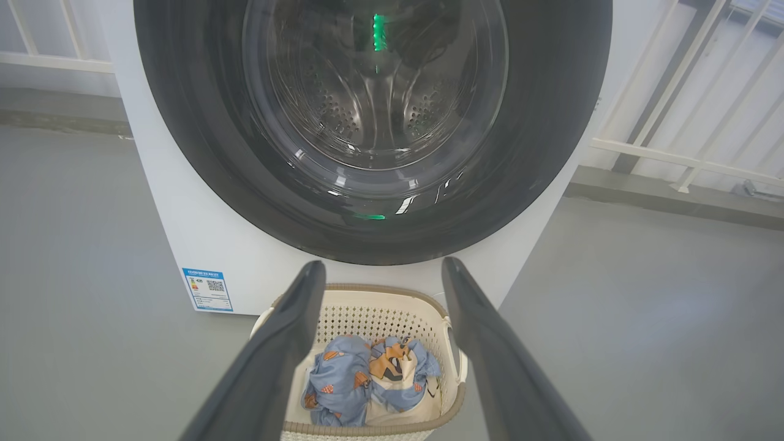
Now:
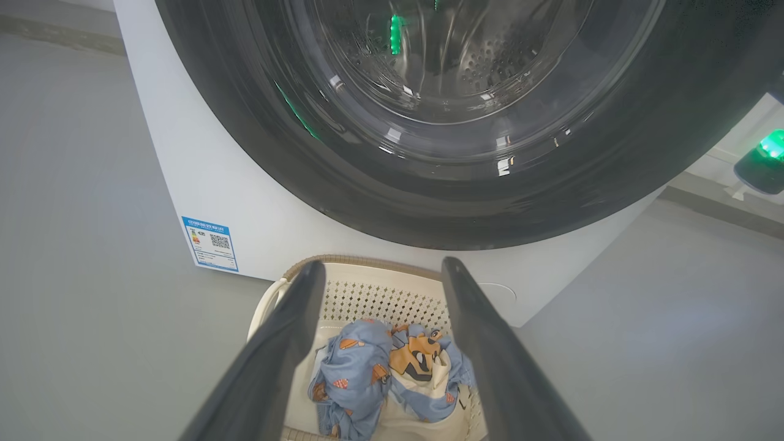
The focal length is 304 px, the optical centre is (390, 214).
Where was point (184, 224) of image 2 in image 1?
[184, 274]
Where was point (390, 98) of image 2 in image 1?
[347, 156]
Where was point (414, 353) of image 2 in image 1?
[390, 359]
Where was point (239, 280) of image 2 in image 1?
[233, 319]
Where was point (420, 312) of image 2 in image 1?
[394, 326]
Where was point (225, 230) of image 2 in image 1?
[220, 275]
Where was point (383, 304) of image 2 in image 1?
[361, 322]
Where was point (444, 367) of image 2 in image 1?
[411, 362]
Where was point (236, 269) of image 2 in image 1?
[231, 309]
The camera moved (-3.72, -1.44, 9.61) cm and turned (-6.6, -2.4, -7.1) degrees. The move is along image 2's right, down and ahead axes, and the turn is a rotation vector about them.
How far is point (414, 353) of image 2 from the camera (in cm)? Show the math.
Match in image 1: (390, 359)
Lens distortion: small
With the camera's turn undone = (390, 359) rotated by (6.6, 2.4, 7.1) degrees = (387, 318)
Disparity in y = 318 − 353 = -35 px
Pixels from centre = 318 − 214 = 104 px
Depth = (focal length × move down − pixels from centre × move ahead) ÷ disparity = (304 × (-1.44) − 104 × 9.61) ÷ (-35) = (-437.76 − 999.44) ÷ (-35) = -1437.2 ÷ (-35) = 41.1 cm
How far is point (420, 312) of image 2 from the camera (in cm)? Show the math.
Match in image 1: (394, 326)
Lens distortion: small
With the camera's turn undone = (394, 326) rotated by (6.6, 2.4, 7.1) degrees = (395, 288)
Disparity in x = 395 − 420 = -25 px
Pixels from centre = 395 − 390 = 5 px
Depth = (focal length × move right − pixels from centre × move ahead) ÷ disparity = (304 × (-3.72) − 5 × 9.61) ÷ (-25) = (-1130.88 − 48.05) ÷ (-25) = -1178.93 ÷ (-25) = 47.2 cm
